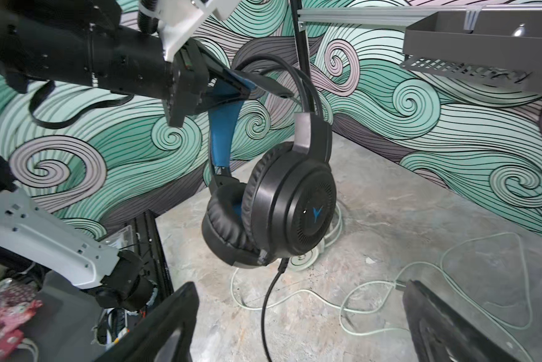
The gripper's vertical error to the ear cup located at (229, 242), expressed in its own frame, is 0.06 m down.
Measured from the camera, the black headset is 0.17 m away.
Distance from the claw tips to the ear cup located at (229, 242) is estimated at 0.13 m.
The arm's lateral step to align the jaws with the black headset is 0.01 m to the left.
